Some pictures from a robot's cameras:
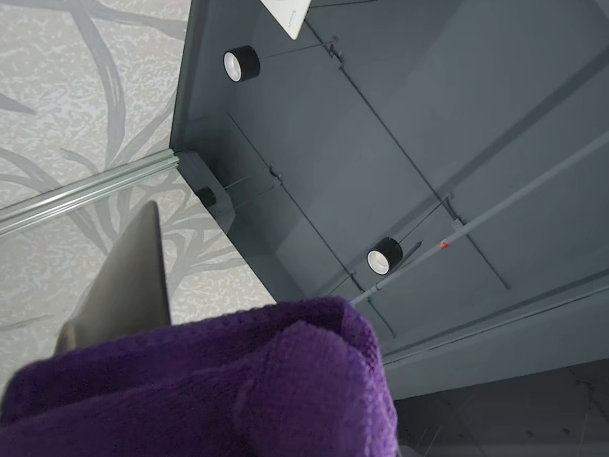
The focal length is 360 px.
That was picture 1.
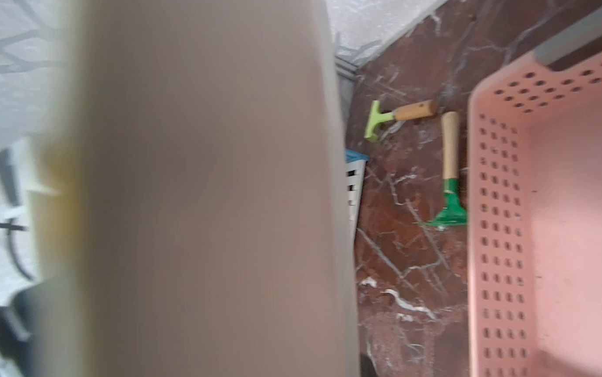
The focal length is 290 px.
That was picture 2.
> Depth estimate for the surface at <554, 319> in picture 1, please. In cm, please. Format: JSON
{"result_cm": 187}
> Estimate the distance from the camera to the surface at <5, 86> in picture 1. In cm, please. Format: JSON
{"result_cm": 53}
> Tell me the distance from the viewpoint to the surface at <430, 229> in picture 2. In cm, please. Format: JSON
{"result_cm": 41}
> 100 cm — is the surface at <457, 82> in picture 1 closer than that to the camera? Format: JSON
{"result": false}
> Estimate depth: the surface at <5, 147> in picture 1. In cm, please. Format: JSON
{"result_cm": 60}
